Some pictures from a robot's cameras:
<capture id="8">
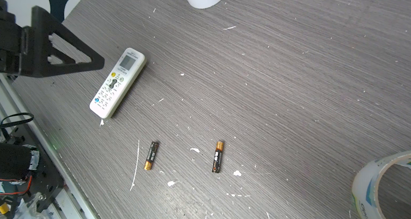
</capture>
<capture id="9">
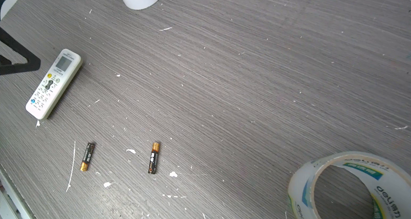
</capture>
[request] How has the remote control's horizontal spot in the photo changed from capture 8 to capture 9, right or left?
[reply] left
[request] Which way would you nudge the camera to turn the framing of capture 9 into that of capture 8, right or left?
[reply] left
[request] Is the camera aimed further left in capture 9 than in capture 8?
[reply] no
